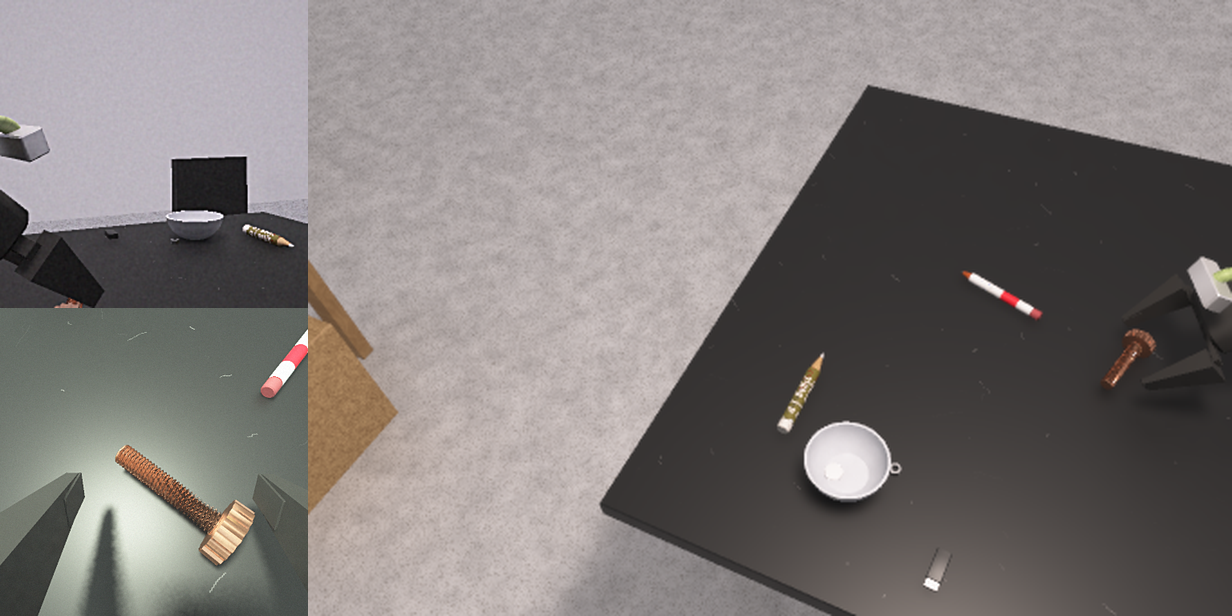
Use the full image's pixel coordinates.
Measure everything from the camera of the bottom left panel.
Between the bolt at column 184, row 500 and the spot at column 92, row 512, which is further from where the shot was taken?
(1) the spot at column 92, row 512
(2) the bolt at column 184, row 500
(1) the spot at column 92, row 512
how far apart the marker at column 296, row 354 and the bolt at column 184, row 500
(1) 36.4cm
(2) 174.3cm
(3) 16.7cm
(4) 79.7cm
(3) 16.7cm
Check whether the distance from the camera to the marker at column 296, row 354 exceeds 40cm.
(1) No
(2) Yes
(1) No
